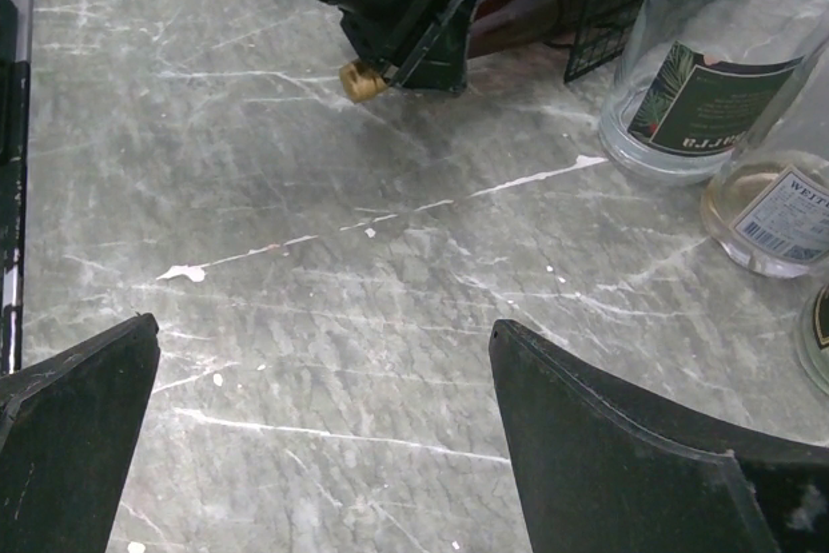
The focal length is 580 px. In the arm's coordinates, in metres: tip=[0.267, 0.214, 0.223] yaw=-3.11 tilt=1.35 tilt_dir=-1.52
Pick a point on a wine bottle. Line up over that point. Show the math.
Wine bottle: pixel (746, 2)
Spot straight below the gripper: (374, 462)
Gap right in the image: about 0.203 m
Gap up in the image: about 0.200 m
Image right, in the arm's axes = (cos(yaw), sin(yaw)) = (cos(-3.11), sin(-3.11)) = (-1.000, -0.032)
Image up, in the arm's axes = (-sin(yaw), cos(yaw)) = (0.032, -1.000)
Move = gap right * image right + gap up * image up = 0.203 * (-1.000, -0.032) + 0.200 * (0.032, -1.000) = (-0.197, -0.206) m
Target = tip + move = (0.267, 0.214) + (-0.197, -0.206) = (0.070, 0.008) m
Length of the move = sqrt((-0.197)^2 + (-0.206)^2) = 0.285 m
Lined up before the move (within 0.02 m)? 0.285 >= 0.02, so no
